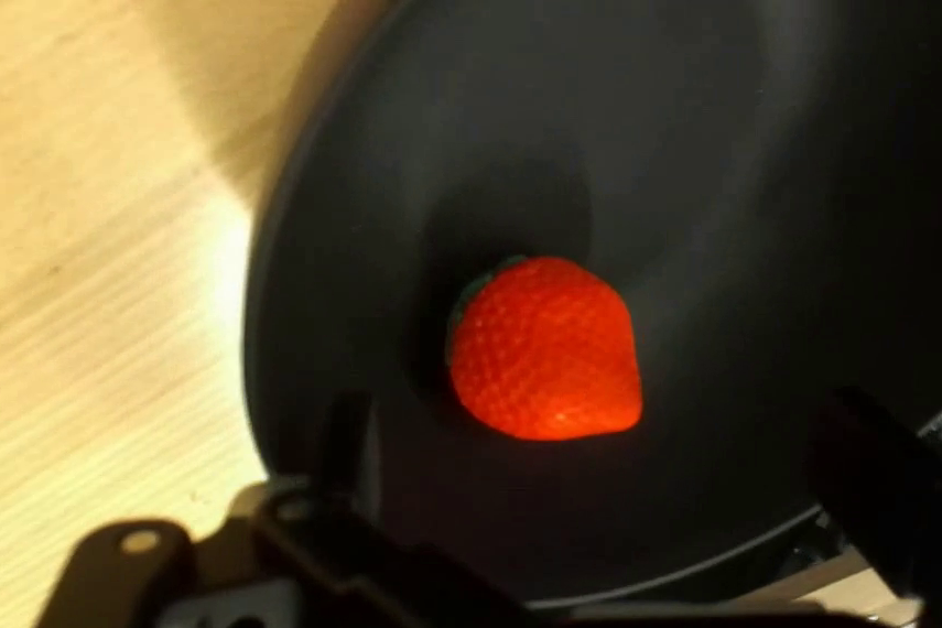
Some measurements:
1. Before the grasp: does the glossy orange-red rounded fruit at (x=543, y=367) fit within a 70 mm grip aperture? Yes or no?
yes
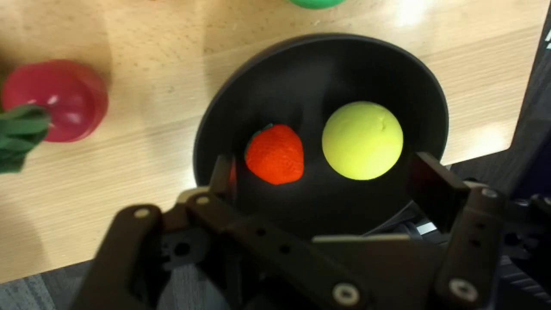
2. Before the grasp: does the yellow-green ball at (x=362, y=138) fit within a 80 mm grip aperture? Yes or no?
yes
